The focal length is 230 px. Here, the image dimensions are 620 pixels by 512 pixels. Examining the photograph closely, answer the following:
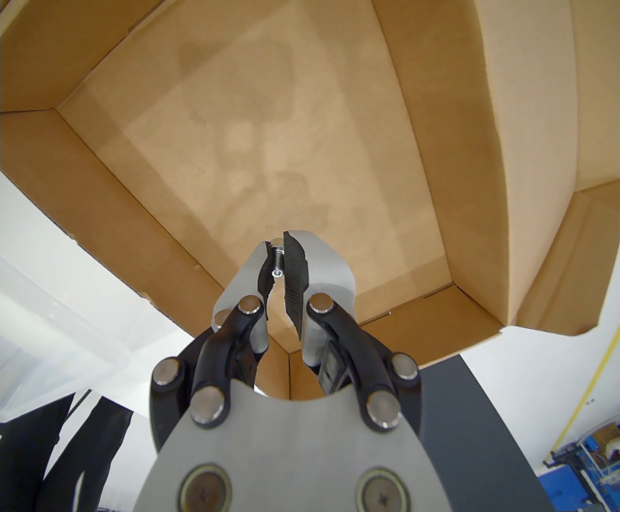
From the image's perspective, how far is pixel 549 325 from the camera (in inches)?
6.82

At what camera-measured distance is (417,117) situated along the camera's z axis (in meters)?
0.150

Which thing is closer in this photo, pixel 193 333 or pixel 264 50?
pixel 264 50

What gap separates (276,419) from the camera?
5.5cm

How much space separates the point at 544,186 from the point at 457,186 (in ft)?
0.260

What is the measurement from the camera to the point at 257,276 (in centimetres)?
10.4

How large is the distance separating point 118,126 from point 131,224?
6.5 centimetres

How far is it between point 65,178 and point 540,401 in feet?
11.842

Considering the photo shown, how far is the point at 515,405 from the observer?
211.4cm

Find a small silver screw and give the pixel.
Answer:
(278,264)

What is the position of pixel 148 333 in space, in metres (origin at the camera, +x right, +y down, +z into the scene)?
(-0.169, 0.098, 0.259)

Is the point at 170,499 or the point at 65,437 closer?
the point at 170,499

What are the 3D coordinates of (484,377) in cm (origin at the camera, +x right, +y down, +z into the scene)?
(151.4, 107.1, 179.7)

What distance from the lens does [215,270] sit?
0.695 ft

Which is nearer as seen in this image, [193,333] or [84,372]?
[193,333]

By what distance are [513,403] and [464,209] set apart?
3.176 meters

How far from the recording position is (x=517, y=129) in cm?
11.8

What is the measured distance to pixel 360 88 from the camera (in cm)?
14.9
